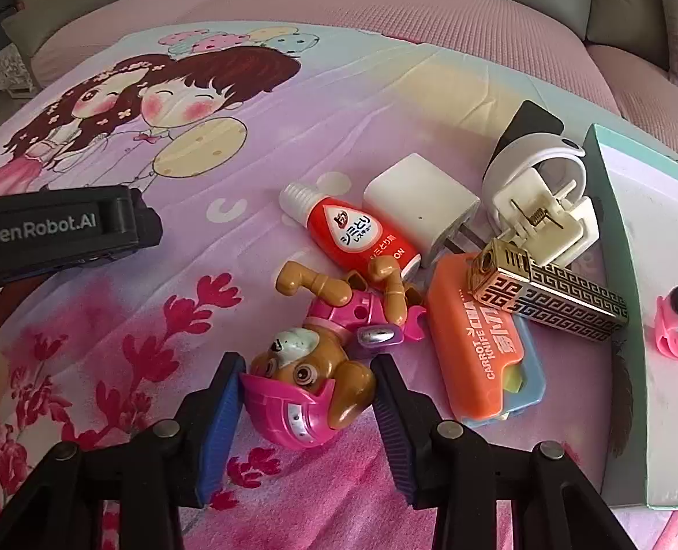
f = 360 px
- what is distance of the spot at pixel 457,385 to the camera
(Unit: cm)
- 11.9 cm, roughly.
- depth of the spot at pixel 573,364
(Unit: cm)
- 13.2 cm from the camera.
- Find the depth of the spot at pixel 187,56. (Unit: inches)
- About 11.7 in.
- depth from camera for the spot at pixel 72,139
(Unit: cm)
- 23.4 cm or so.
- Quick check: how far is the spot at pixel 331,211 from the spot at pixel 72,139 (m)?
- About 0.261 m, straight-line.
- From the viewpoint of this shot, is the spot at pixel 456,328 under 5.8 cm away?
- No.
